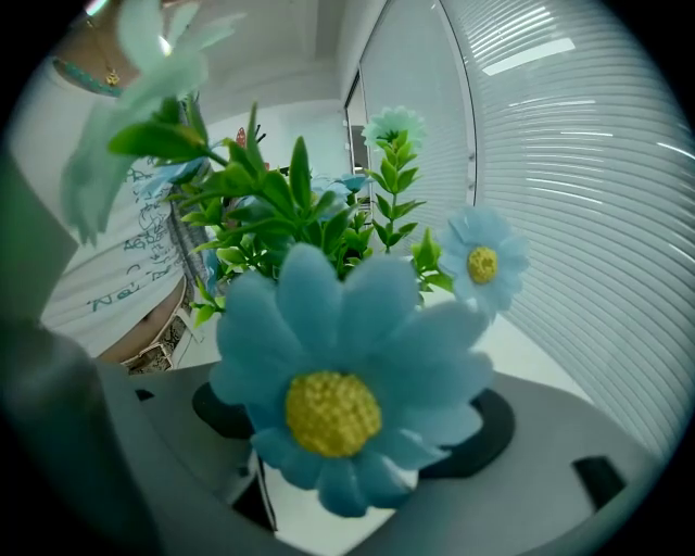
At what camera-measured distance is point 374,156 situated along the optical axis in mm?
1193

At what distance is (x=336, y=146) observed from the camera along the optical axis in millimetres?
1942

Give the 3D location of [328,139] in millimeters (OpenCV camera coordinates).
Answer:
(-265, -1884, 1892)

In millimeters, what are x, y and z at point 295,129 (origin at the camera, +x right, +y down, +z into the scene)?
(-714, -2013, 1777)

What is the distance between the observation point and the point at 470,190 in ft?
1.44

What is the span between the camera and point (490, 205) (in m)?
0.41

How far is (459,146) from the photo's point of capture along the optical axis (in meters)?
0.43

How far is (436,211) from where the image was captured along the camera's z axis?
67.0 cm

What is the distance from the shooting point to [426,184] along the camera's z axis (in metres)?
0.69

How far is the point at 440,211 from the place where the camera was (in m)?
0.64

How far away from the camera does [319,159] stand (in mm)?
2000

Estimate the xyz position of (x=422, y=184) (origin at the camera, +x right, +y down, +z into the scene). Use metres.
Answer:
(0.371, -0.450, 0.709)
